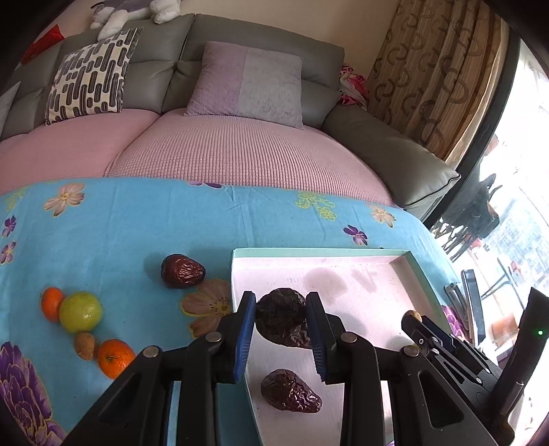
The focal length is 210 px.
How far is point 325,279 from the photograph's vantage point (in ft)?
0.829

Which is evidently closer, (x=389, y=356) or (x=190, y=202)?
(x=389, y=356)

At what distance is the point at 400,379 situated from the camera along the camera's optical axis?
0.179 feet

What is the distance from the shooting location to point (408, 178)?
1.737 ft

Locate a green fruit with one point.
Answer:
[81, 311]

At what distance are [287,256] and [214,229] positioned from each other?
9.9cm

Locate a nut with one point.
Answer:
(85,345)

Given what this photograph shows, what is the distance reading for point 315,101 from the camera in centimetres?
77.9

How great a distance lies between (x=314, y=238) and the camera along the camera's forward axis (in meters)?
0.302

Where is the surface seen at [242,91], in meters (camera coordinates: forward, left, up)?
(0.542, 0.113, 0.480)

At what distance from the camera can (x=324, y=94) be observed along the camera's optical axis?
79.1 cm

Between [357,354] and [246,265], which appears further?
[246,265]

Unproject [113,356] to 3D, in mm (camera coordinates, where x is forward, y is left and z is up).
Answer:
(106, 126, -88)

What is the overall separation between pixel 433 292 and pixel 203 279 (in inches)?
12.89

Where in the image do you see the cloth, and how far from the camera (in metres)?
[137, 223], 0.223 metres

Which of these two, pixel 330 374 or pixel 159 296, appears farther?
pixel 159 296

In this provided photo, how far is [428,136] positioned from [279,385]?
99.8 centimetres

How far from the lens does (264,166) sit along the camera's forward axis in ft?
1.359

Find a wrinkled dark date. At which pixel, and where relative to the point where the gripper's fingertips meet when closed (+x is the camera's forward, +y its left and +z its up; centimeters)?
(282,321), offset (-1.8, -0.3, -1.0)

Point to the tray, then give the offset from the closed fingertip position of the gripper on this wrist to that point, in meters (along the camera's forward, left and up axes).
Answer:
(420,274), offset (0.154, -0.233, -0.019)

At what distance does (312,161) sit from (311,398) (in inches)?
18.81

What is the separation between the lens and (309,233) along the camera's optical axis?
0.305m
